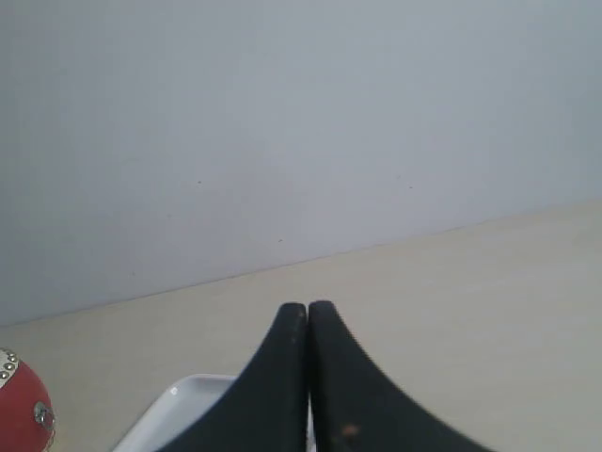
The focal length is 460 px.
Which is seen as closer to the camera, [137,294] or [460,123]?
[460,123]

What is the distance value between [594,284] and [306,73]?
0.421 metres

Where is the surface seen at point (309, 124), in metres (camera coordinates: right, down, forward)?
(0.014, -0.116, 0.638)

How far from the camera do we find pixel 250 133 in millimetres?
642

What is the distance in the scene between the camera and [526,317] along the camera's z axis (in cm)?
48.8

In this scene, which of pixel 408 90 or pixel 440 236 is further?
pixel 440 236

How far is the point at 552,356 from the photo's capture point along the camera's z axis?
0.429m

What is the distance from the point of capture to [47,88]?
2.021 ft

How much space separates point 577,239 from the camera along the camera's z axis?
61.0 cm

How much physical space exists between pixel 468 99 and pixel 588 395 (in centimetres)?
38.8

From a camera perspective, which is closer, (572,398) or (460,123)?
(572,398)

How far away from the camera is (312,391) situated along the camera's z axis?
3.98 inches

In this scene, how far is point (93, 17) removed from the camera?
22.87 inches

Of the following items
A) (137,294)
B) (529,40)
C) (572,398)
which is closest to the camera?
(572,398)

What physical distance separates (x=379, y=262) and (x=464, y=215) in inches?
5.84

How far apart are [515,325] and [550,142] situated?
0.988ft

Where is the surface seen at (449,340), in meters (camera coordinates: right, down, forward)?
(0.154, 0.135, 0.480)

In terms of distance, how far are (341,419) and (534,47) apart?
654mm

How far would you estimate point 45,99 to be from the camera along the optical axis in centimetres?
62.2

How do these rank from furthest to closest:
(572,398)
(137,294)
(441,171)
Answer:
(137,294), (441,171), (572,398)

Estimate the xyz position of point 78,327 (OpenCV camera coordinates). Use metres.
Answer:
(-0.335, 0.179, 0.709)

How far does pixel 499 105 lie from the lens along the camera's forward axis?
2.068 ft

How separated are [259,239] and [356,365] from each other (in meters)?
0.629
